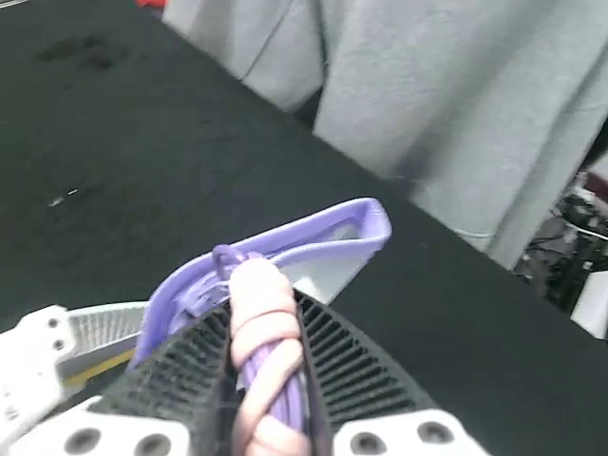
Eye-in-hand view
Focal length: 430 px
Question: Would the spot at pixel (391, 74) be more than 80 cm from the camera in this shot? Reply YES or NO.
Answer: NO.

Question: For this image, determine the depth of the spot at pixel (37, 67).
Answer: Close to 52.2 cm.

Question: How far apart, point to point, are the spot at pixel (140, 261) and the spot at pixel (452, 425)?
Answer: Around 37.4 cm, point to point.

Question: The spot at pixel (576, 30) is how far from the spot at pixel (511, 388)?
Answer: Around 35.7 cm, point to point.

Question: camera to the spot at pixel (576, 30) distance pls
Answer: Depth: 43.4 cm.

